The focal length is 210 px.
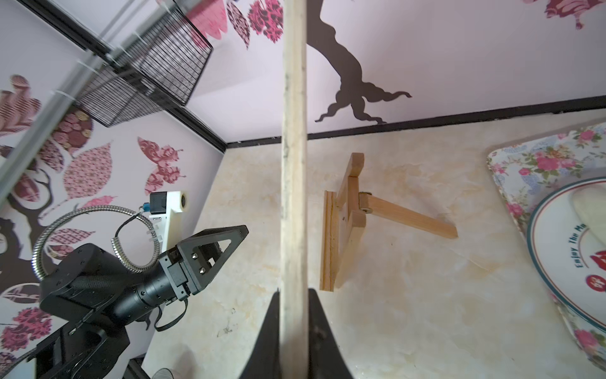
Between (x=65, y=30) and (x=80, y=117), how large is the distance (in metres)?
0.190

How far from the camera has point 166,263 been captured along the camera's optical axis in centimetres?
27.8

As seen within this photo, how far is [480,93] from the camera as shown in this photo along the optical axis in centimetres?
43.8

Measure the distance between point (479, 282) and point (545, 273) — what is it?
0.249 feet

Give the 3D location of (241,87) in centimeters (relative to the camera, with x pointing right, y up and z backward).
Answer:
(-15.0, 24.9, -59.5)

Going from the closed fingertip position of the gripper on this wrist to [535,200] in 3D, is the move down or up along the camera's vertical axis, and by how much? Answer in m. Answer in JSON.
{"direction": "up", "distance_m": 0.022}

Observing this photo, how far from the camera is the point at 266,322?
7.7 cm

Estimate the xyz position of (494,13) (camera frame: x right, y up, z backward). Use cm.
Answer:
(30.8, 24.3, -32.7)

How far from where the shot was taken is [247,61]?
51.8 centimetres

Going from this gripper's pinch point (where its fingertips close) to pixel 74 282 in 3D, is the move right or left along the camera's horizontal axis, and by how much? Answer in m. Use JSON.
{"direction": "left", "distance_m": 0.250}

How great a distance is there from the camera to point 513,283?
32.2 centimetres

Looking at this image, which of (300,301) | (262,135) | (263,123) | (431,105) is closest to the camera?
(300,301)

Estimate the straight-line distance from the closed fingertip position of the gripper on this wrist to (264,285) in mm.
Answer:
484

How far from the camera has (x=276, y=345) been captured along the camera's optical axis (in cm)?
6.6

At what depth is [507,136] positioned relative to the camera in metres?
0.404

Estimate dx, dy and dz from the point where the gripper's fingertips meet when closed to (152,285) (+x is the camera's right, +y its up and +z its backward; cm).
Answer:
(-19.7, -8.1, -19.6)

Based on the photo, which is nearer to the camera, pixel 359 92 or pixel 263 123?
pixel 359 92

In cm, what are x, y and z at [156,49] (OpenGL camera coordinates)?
(-33.8, 30.1, -51.5)

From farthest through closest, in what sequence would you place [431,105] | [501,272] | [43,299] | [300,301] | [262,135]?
[262,135] > [431,105] > [501,272] > [43,299] > [300,301]

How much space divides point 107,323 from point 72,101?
535mm

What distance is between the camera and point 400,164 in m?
0.485

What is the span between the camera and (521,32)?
0.339m

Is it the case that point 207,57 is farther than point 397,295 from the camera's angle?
Yes

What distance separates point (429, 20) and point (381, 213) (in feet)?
1.057

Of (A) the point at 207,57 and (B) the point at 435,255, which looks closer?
(B) the point at 435,255

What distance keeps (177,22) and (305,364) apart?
57.0 cm

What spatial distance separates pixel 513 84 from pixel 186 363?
94.5 centimetres
